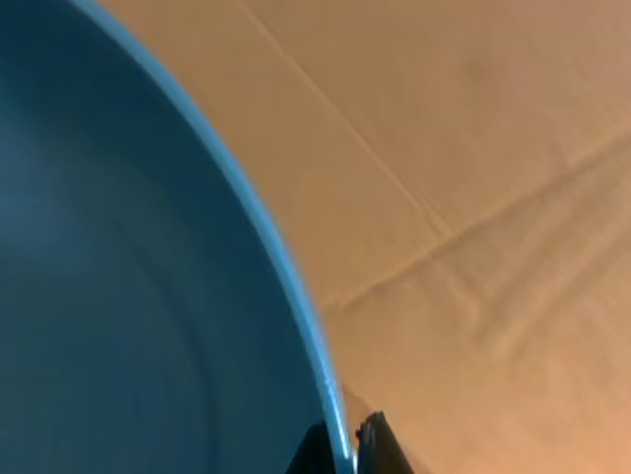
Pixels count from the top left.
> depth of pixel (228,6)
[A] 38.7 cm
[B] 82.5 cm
A
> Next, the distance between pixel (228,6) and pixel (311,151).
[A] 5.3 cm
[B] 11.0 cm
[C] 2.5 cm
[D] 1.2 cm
B
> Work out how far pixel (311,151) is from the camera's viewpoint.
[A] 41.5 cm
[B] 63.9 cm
A
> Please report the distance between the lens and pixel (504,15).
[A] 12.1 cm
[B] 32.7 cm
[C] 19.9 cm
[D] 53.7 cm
B
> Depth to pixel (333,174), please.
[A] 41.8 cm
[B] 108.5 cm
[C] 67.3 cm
A
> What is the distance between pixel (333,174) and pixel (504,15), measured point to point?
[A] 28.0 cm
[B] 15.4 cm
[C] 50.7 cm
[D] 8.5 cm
B
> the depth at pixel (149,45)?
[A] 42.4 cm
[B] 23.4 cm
A
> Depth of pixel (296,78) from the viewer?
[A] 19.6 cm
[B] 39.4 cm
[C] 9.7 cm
B
